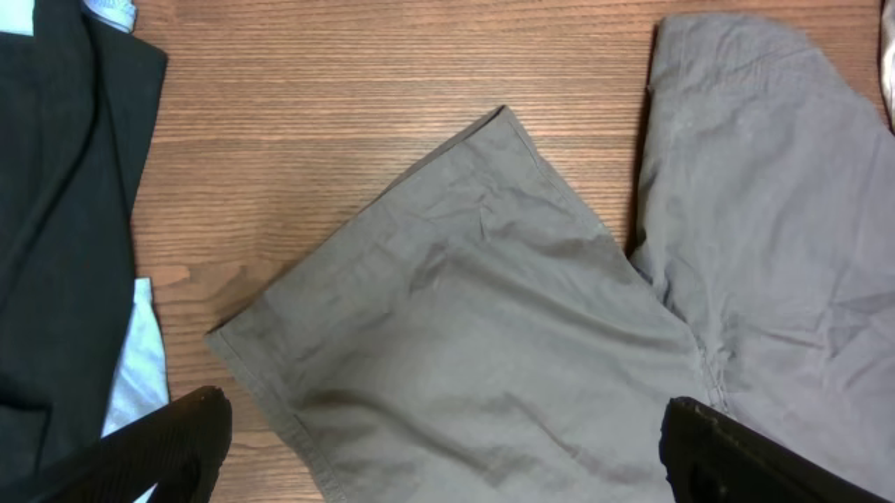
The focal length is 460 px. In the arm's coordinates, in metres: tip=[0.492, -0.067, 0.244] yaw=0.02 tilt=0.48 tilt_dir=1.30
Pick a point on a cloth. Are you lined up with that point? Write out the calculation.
Cloth: at (81, 74)
Spot straight below the gripper: (398, 296)
Gap right in the picture ≈ -0.204 m
Gap up in the picture ≈ 0.144 m
Picture right, in the arm's axes = (cos(yaw), sin(yaw)) = (cos(0.02), sin(0.02)) = (1.000, 0.020)
Picture up, in the arm's axes = (-sin(yaw), cos(yaw)) = (-0.020, 1.000)
Move = gap right × picture right + gap up × picture up = -0.204 × (1.000, 0.020) + 0.144 × (-0.020, 1.000) = (-0.207, 0.140) m
Target = tip + move = (0.492, -0.067) + (-0.207, 0.140) = (0.285, 0.073) m
Length of the move = √((-0.207)² + 0.140²) = 0.250 m
Lined up (within 0.02 m)? 0.250 ≥ 0.02, so no
